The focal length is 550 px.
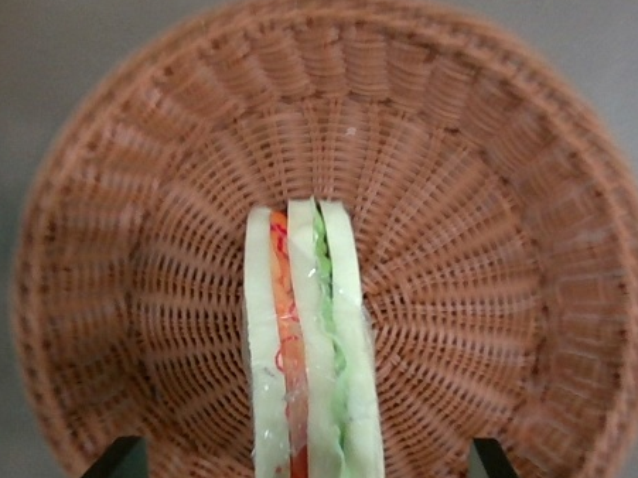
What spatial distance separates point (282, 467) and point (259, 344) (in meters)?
0.048

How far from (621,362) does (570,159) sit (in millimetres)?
94

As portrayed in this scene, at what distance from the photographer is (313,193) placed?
281mm

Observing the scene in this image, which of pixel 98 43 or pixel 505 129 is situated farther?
pixel 98 43

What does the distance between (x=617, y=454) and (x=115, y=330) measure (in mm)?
255

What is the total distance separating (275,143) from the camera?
284mm

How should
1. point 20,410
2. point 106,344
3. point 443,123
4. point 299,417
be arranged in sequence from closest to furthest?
point 299,417, point 443,123, point 106,344, point 20,410

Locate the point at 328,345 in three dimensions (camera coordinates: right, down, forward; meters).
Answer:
(0.004, 0.043, 0.217)

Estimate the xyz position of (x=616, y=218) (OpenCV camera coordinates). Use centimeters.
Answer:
(12.6, -0.9, 22.6)

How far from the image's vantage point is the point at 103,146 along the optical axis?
0.259 metres

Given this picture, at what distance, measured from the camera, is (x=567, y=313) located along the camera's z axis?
0.262m

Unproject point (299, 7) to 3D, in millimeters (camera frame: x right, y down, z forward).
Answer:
(-8, -96, 236)

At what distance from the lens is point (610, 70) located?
27.2 centimetres

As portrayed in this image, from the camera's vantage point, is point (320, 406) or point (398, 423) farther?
point (398, 423)

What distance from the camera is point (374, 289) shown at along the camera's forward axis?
0.916ft

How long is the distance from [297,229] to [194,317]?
0.278ft

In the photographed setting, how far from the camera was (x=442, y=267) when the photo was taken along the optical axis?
27.5 cm

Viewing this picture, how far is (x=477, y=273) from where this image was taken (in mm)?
274

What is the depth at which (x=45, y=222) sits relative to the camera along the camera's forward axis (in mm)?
258

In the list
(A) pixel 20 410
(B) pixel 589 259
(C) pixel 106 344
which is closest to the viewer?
(B) pixel 589 259

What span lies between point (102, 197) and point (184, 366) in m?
0.099

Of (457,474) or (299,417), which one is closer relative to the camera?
(299,417)

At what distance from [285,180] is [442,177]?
0.079m
